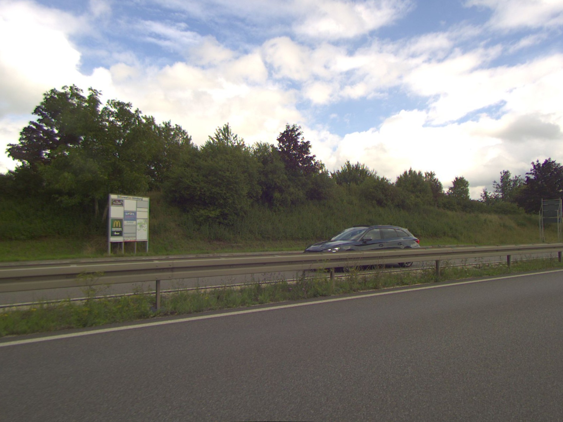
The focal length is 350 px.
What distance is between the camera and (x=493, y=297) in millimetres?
6653

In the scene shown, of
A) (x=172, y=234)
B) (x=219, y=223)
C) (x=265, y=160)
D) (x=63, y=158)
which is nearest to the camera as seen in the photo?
(x=63, y=158)

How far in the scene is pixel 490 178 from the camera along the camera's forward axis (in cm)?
6348

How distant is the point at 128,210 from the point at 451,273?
1744cm

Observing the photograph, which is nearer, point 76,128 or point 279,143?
point 76,128

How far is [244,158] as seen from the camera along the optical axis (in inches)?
1132

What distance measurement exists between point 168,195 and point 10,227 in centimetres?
1040

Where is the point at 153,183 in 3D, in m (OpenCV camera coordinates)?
(-12.17, -2.50, 32.76)

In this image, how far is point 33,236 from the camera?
1966 centimetres

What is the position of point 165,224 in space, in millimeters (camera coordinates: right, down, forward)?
(-8272, 918, 24604)

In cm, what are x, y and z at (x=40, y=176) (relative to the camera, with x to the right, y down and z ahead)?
(-1547, -210, 2189)

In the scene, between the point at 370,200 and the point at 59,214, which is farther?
the point at 370,200

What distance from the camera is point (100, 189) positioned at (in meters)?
20.4

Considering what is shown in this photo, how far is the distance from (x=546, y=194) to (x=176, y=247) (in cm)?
5157

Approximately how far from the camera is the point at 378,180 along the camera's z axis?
40.8m

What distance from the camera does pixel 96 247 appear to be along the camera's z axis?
66.6 ft

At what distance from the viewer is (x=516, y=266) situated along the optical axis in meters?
11.8

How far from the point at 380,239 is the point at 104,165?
662 inches

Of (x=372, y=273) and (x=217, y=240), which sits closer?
(x=372, y=273)

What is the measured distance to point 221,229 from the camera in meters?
25.6

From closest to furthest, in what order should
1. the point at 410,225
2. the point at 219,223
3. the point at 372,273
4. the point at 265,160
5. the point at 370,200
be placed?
1. the point at 372,273
2. the point at 219,223
3. the point at 265,160
4. the point at 410,225
5. the point at 370,200

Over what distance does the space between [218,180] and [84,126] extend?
9.35 meters

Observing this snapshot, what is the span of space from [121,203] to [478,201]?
177 ft
